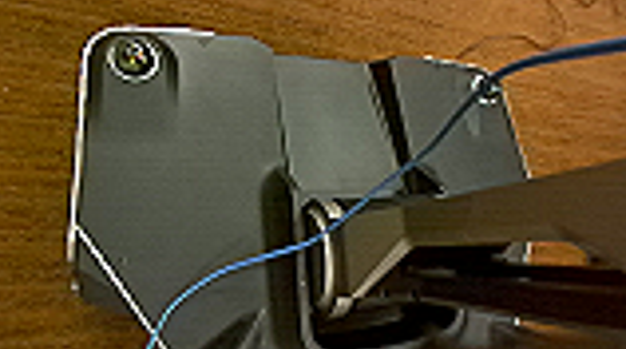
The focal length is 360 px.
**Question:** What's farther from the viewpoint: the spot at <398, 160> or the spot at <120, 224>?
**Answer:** spot at <398, 160>

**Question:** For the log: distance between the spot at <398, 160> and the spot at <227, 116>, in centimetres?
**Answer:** 26.8

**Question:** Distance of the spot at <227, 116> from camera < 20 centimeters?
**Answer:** No

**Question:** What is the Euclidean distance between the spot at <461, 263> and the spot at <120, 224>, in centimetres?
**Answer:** 35.4

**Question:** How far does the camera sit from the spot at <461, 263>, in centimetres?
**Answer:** 33.7

